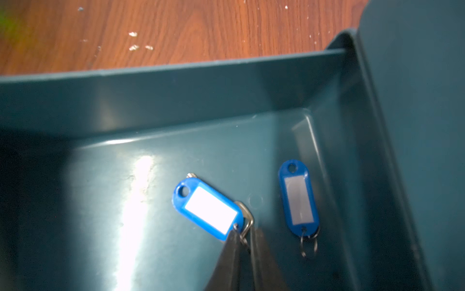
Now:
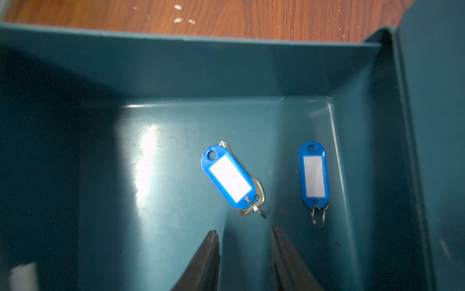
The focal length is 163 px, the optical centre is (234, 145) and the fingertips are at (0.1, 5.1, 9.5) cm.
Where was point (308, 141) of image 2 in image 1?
[288, 160]
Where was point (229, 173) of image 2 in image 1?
[208, 204]
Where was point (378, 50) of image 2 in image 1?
[343, 55]
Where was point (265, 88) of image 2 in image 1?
[236, 108]
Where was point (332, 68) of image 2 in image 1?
[303, 80]
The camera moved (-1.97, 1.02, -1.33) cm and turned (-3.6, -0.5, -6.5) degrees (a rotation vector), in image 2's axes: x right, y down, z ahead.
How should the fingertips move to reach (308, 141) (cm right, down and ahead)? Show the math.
Match in image 1: (288, 160)
Lens distortion: small
Corrected for the turn = (288, 160) rotated by (3.6, 0.5, 6.5) degrees = (288, 156)
Disparity in x = 288 − 308 = -20 px
Pixels from centre = 288 − 234 = 54 px
Depth = (focal length × move right − pixels from centre × move ahead) ÷ disparity = (163 × (-1.97) − 54 × (-1.33)) ÷ (-20) = (-321.11 − (-71.82)) ÷ (-20) = -249.29 ÷ (-20) = 12.5 cm
Right of the camera = (x − centre x) × depth ÷ focal length = (308 − 234) × 12.5 ÷ 163 = 5.7 cm
Down from the camera = (y − centre y) × depth ÷ focal length = (141 − 145) × 12.5 ÷ 163 = -0.3 cm
Offset = (right, down, depth) − fingertips = (5.7, -0.3, 12.5) − (0.1, 5.1, 9.5) = (5.6, -5.4, 3.0) cm
Would the fingertips close on that exact spot? no
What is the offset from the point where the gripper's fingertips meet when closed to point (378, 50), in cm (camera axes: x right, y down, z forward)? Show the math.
Match in image 1: (343, 55)
Lens distortion: small
Corrected for the turn = (343, 55) rotated by (3.6, 0.5, 6.5) degrees = (360, 54)
Disparity in x = 360 − 378 = -18 px
Pixels from centre = 360 − 234 = 126 px
Depth = (focal length × move right − pixels from centre × move ahead) ÷ disparity = (163 × (-1.97) − 126 × (-1.33)) ÷ (-18) = (-321.11 − (-167.58)) ÷ (-18) = -153.53 ÷ (-18) = 8.5 cm
Right of the camera ≈ 7.5 cm
Down from the camera ≈ -4.7 cm
Offset = (right, down, depth) − fingertips = (7.5, -4.7, 8.5) − (0.1, 5.1, 9.5) = (7.4, -9.8, -1.0) cm
Would the fingertips close on that exact spot? no
